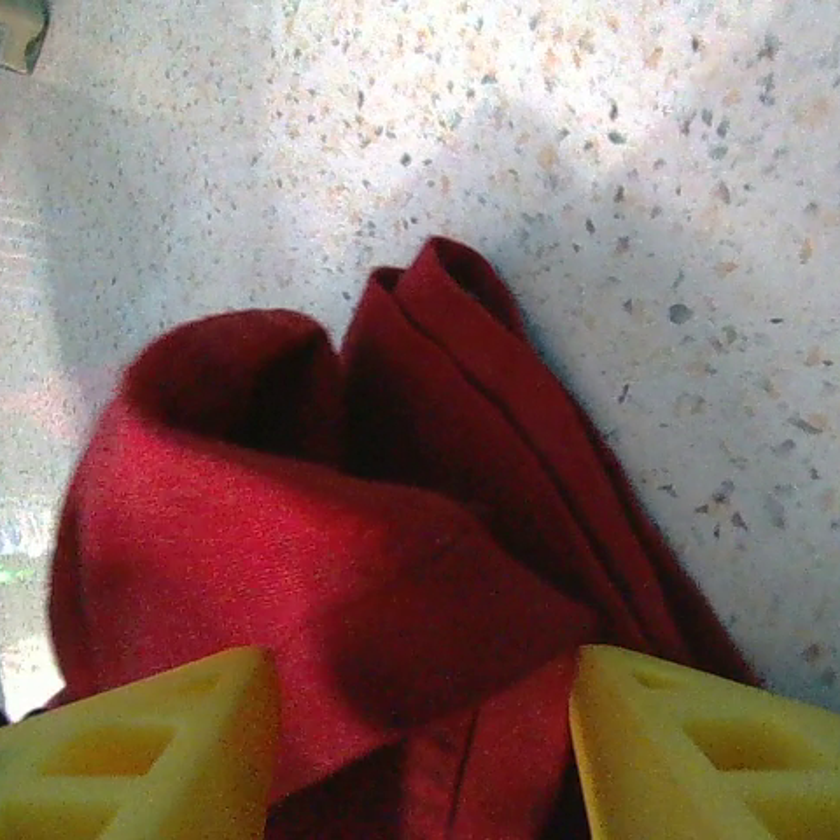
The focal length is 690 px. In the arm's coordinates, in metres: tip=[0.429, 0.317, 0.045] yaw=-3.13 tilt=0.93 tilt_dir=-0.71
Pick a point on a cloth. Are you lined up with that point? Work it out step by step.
Cloth: at (289, 525)
Spot straight below the gripper: (424, 681)
Gap right in the picture ≈ -0.012 m
Gap up in the picture ≈ 0.021 m
Picture right, in the arm's axes = (cos(yaw), sin(yaw)) = (cos(-3.13), sin(-3.13)) = (-1.000, -0.012)
Picture up, in the arm's axes = (-sin(yaw), cos(yaw)) = (0.012, -1.000)
Move = gap right × picture right + gap up × picture up = -0.012 × (-1.000, -0.012) + 0.021 × (0.012, -1.000) = (0.012, -0.021) m
New position = tip + move = (0.429, 0.317) + (0.012, -0.021) = (0.441, 0.296) m
Distance to move = √(0.012² + (-0.021)²) = 0.024 m
Lined up (within 0.02 m)? 0.024 ≥ 0.02, so no
